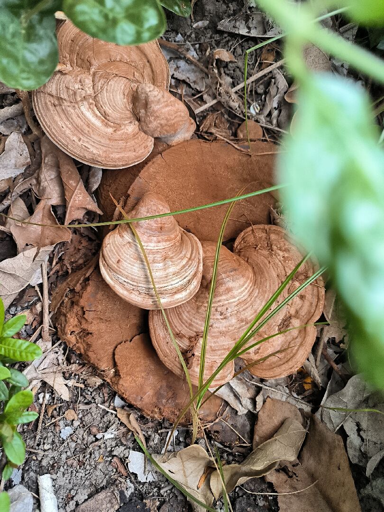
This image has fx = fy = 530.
<question>The shelf mushroom cluster at (230, 294) less wide than 30 cm?</question>
<answer>Yes.</answer>
<question>What's the minimum gripper opening that fits around the small stone at (140, 467), in cm?</question>
<answer>The width across the small stone at (140, 467) works out to 1.3 cm.</answer>
<question>Which sits in front relative to the camera, the small stone at (140, 467) or the blade of grass at (213, 291)?</question>
<answer>Measured from the camera, the closer of the small stone at (140, 467) and the blade of grass at (213, 291) is the blade of grass.</answer>
